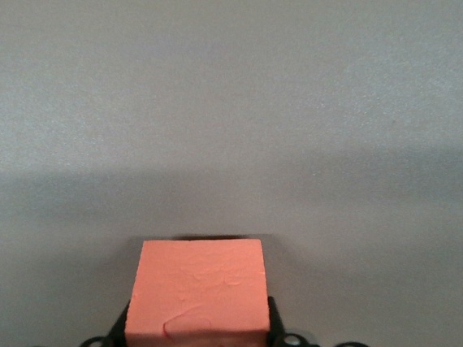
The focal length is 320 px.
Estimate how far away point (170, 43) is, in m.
0.17
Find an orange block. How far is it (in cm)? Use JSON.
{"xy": [198, 324], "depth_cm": 12.5}
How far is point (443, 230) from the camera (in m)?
0.18
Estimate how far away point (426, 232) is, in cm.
18.1
